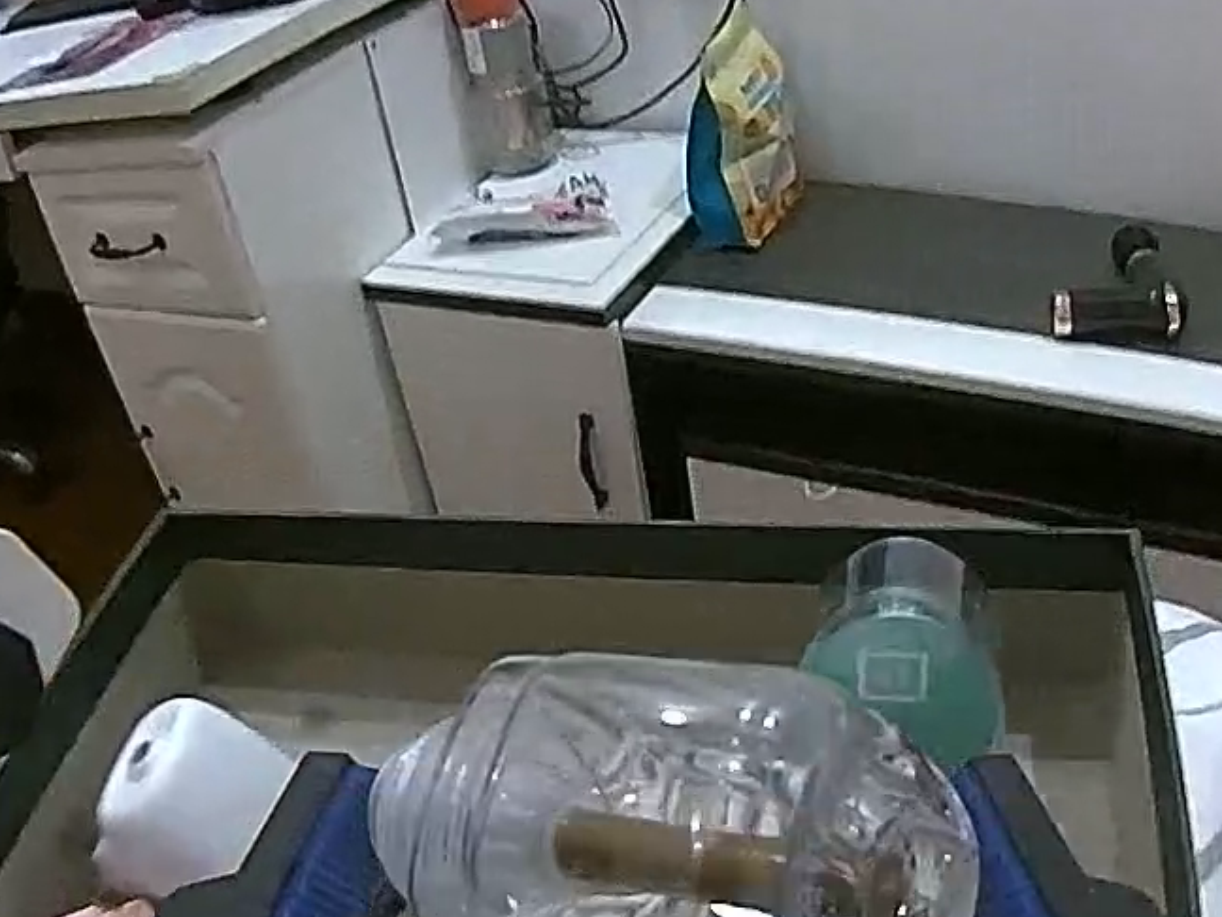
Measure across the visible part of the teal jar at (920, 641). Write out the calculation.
True size ~ 4.8 cm
Edges: (834, 581), (1002, 699)
Size in pixels = sqrt((1002 - 834)**2 + (699 - 581)**2) = 205 px
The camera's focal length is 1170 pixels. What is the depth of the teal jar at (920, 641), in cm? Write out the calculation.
Distance = focal length * true size / size in pixels = 1170 * 4.8 / 205 = 27.4 cm
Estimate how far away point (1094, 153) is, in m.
1.163
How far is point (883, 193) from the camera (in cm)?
128.0
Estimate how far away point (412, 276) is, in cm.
119.7
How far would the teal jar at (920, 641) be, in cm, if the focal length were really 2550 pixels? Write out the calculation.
Distance = focal length * true size / size in pixels = 2550 * 4.8 / 205 = 59.7 cm
